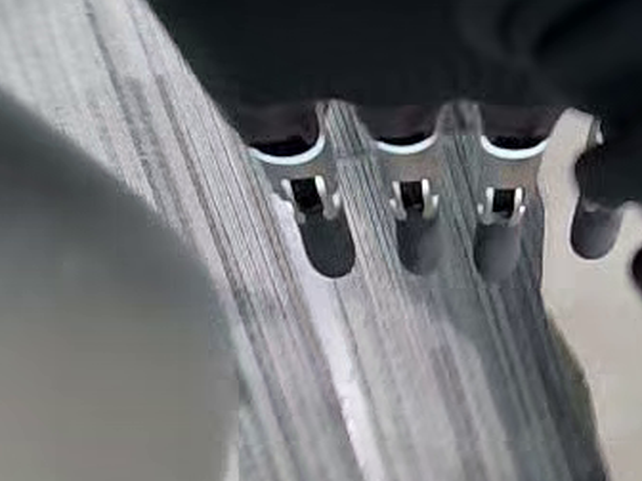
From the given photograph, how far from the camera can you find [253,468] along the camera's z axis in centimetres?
58.8

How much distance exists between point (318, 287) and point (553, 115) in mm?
488

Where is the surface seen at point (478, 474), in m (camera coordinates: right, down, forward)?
(0.172, 0.260, 0.600)

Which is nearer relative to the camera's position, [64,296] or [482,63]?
[482,63]

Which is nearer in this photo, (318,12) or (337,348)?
(318,12)

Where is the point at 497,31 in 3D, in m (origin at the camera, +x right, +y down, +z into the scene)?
(0.021, -0.025, 0.069)

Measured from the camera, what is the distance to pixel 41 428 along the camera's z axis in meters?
0.135

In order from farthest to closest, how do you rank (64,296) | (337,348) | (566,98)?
1. (337,348)
2. (64,296)
3. (566,98)

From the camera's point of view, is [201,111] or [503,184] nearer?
[503,184]

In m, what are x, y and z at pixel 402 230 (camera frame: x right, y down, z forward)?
(0.024, -0.003, 0.174)

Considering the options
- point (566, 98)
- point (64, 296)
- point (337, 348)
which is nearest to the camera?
point (566, 98)

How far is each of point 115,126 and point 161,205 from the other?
77 millimetres

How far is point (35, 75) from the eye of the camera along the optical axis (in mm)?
578

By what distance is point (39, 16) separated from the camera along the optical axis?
0.589 m

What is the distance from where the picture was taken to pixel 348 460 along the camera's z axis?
591 mm

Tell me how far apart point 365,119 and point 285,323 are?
18.60 inches

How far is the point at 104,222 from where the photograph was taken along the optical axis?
16.9cm

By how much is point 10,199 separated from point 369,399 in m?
0.495

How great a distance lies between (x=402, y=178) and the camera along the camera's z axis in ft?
0.511

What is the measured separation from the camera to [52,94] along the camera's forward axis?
1.896 feet

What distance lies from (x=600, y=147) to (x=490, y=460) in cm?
61.5

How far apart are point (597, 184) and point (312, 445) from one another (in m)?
0.573

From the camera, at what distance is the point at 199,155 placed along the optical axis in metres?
0.590
